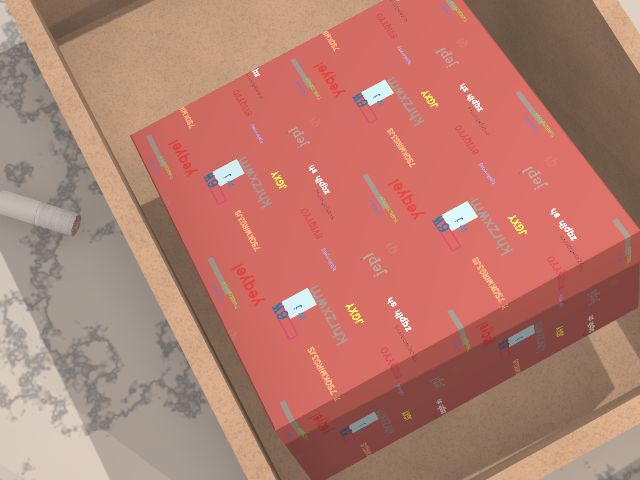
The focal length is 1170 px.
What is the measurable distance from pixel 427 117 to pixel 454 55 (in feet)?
0.133

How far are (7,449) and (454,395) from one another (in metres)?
0.267

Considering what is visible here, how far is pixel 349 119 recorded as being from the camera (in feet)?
1.998

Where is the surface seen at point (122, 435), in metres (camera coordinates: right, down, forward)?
(-0.115, 0.114, 0.680)

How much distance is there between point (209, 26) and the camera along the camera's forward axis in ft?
2.424

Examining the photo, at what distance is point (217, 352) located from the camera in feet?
2.259

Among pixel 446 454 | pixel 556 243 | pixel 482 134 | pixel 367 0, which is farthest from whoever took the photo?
pixel 367 0

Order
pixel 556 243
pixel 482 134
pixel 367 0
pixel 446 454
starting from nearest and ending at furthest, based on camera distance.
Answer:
pixel 556 243
pixel 482 134
pixel 446 454
pixel 367 0

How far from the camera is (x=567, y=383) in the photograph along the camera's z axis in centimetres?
68.4

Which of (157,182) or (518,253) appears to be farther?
(157,182)

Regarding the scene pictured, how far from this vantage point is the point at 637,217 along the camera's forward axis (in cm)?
64.1

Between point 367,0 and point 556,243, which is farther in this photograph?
point 367,0

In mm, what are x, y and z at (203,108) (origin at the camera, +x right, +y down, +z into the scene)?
(-63, -71, 634)

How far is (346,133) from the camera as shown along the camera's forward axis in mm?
605

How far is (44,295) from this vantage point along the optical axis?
70.0 cm

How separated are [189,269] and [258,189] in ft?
0.390

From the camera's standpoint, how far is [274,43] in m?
0.736

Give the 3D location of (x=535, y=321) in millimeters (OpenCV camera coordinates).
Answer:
(105, 40, 570)

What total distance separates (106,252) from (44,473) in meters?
0.135

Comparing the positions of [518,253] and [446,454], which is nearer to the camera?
[518,253]

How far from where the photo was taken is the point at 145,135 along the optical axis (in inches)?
24.95

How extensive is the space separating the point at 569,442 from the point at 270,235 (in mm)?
178

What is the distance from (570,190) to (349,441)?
6.48 inches
